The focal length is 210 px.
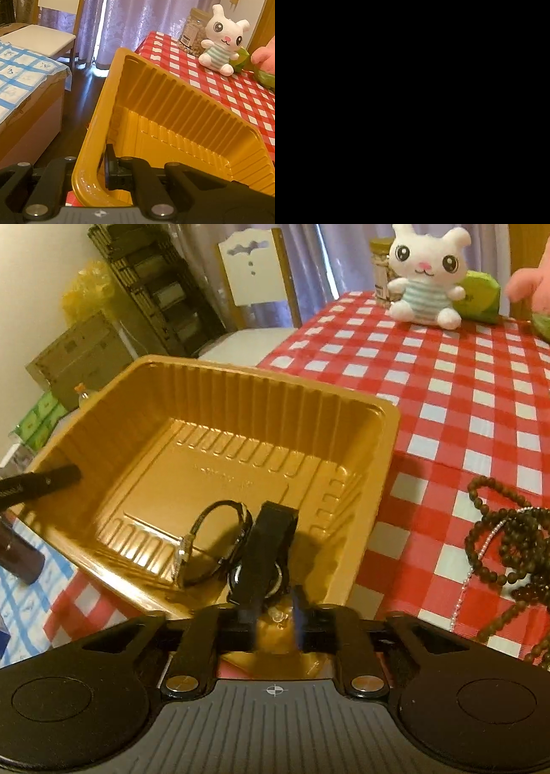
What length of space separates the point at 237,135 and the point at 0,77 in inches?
32.03

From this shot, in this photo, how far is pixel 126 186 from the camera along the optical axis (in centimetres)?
9.6

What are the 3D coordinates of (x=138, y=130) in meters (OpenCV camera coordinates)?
(0.001, 0.023, 0.265)

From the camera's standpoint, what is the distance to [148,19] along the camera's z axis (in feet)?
4.86

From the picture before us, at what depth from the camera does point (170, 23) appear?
1.50m

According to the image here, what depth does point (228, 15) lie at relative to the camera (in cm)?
102.3

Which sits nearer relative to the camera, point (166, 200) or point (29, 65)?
point (166, 200)

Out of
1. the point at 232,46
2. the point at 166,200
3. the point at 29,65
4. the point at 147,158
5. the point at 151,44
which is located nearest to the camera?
the point at 166,200

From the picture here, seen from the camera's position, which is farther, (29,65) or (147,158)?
(29,65)

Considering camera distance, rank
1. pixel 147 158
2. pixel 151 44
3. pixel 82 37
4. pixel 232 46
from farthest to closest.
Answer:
pixel 82 37, pixel 151 44, pixel 232 46, pixel 147 158

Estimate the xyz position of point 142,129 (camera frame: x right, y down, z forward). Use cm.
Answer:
(0.7, 2.2, 27.0)

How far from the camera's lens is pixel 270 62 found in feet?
1.94

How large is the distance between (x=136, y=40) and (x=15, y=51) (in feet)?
3.12

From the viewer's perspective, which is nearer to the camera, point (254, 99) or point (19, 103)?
point (254, 99)

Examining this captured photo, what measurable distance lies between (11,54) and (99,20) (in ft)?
2.88

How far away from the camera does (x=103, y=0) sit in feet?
4.76

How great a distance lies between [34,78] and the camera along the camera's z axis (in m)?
0.76

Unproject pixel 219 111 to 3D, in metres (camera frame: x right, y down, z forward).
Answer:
(0.121, 0.001, 0.299)

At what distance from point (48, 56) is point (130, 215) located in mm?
1136

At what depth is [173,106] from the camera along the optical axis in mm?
290

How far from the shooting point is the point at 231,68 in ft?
1.85

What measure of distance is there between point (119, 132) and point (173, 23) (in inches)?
57.16

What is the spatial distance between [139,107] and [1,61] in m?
0.80
